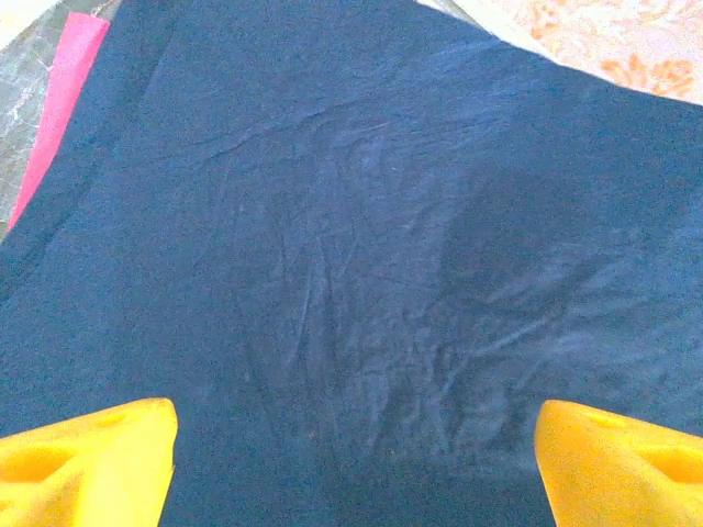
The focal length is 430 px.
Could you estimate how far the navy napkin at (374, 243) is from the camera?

Approximately 12.3 centimeters.

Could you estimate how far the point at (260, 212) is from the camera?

Approximately 12.9 centimeters.

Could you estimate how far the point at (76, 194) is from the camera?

Approximately 13.8 centimeters.

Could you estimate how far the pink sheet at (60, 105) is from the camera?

Approximately 14.7 centimeters.

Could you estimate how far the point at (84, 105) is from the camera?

Approximately 14.3 centimeters.

